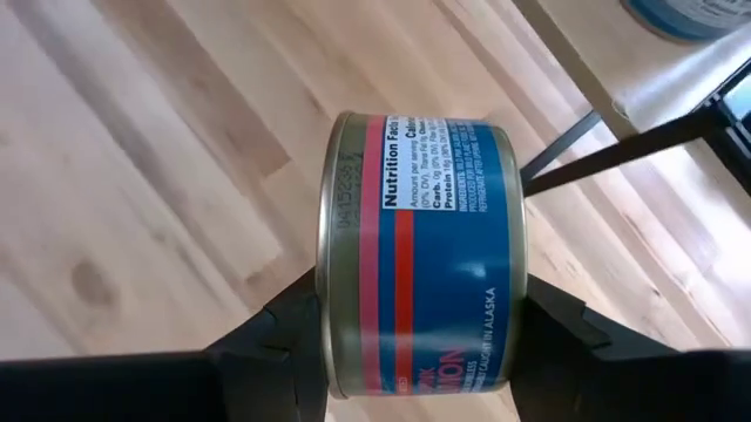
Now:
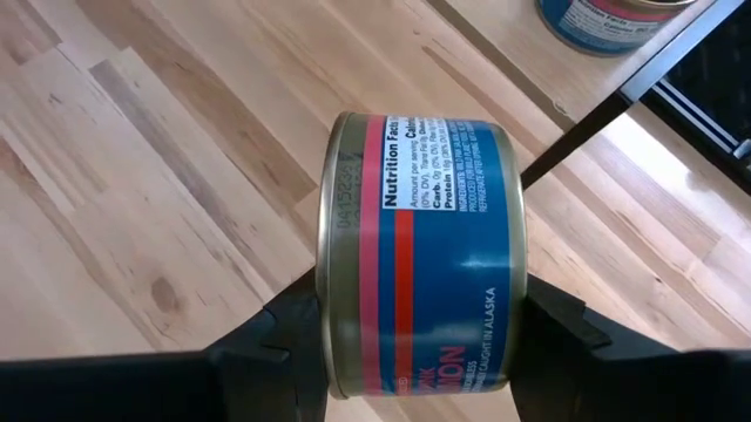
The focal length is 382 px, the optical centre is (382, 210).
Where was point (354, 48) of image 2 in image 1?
out of view
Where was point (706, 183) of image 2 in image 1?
[719, 191]
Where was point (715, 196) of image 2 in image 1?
[726, 206]
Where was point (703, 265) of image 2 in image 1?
[703, 279]
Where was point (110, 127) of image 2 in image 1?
[13, 55]
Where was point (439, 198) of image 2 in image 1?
moved
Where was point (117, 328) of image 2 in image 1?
[25, 324]
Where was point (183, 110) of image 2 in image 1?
[118, 44]
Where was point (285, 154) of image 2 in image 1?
[252, 115]
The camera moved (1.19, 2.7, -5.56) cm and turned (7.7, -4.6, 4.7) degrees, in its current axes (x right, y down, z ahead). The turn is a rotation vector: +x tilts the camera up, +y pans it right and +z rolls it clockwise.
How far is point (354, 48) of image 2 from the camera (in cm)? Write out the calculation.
Match in image 1: out of view, so can't triangulate
Depth ≈ 38.8 cm
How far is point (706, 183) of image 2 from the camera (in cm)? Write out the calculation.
Match in image 1: (719, 191)
Lens distortion: small
Corrected for the turn = (719, 191) rotated by (-7.7, 4.6, -4.7) degrees = (776, 212)
Disparity in x = 776 − 706 = 70 px
Pixels from centre = 776 − 382 = 394 px
Depth = (focal length × move right − pixels from centre × move ahead) / disparity = (382 × 1.19 − 394 × (-5.56)) / 70 = (454.58 − (-2190.64)) / 70 = 2645.22 / 70 = 37.8 cm
